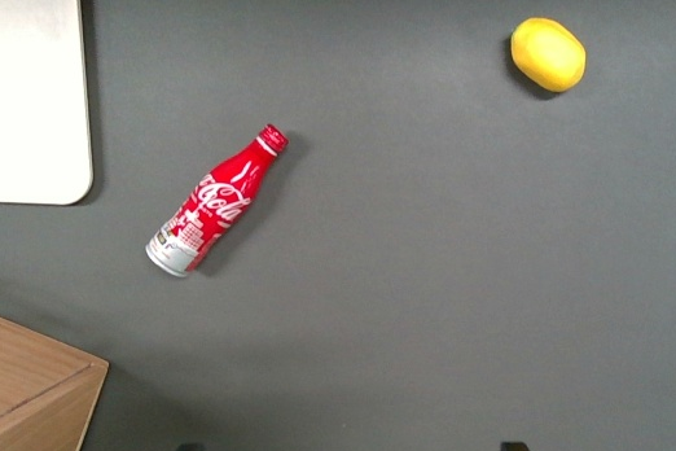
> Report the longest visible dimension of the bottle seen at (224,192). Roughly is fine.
19 cm.
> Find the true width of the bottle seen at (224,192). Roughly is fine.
5 cm.
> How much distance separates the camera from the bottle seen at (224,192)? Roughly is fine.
50 cm.
